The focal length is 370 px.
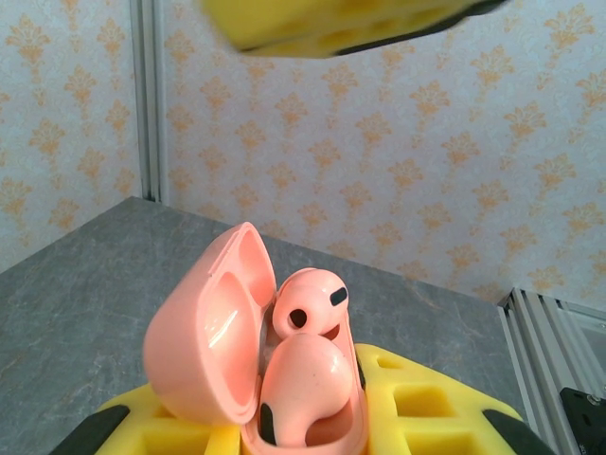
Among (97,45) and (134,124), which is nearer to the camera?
(97,45)

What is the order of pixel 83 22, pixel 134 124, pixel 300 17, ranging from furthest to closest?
pixel 134 124
pixel 83 22
pixel 300 17

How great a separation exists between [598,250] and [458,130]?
30.5cm

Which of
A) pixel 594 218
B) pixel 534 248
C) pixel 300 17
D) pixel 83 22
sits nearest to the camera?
pixel 300 17

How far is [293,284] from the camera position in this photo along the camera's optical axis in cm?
8.3

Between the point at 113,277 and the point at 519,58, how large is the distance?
2.133 ft

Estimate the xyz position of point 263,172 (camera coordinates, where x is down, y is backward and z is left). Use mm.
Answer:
(-106, -702, 65)

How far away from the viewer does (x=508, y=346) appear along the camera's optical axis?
21.41 inches

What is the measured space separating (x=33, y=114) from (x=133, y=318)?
0.991 feet

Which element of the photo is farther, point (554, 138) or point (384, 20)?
point (554, 138)

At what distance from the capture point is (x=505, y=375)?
0.489 m

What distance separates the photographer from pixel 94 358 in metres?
0.417

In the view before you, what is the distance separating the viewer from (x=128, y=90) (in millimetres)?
648

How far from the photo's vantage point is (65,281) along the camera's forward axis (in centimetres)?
51.2

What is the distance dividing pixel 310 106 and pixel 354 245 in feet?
0.888

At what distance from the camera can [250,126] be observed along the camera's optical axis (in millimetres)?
668

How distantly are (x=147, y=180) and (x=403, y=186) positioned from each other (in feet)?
1.646

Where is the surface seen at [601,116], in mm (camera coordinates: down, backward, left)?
(-157, -516, -424)

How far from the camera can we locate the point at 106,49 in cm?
57.8

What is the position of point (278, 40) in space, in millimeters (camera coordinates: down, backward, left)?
(-40, -78, 4)

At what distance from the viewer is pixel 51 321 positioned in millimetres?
449

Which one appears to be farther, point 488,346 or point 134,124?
point 134,124

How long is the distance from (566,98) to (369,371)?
61.4 cm
